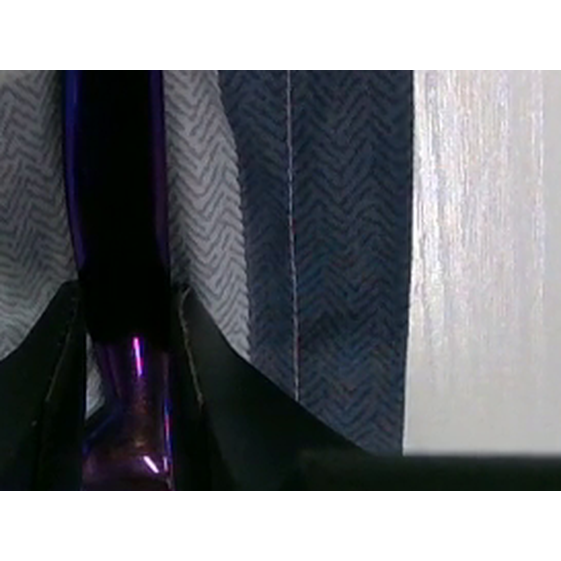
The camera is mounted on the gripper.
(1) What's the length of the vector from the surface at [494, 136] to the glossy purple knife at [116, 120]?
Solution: 62 mm
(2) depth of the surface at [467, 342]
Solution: 155 mm
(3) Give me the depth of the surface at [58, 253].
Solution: 135 mm
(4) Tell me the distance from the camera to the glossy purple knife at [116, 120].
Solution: 125 mm
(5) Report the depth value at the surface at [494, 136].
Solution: 137 mm
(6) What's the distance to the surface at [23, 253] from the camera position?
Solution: 133 mm
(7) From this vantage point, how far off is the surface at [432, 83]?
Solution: 131 mm
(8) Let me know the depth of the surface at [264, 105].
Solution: 127 mm
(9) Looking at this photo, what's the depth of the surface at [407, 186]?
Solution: 136 mm
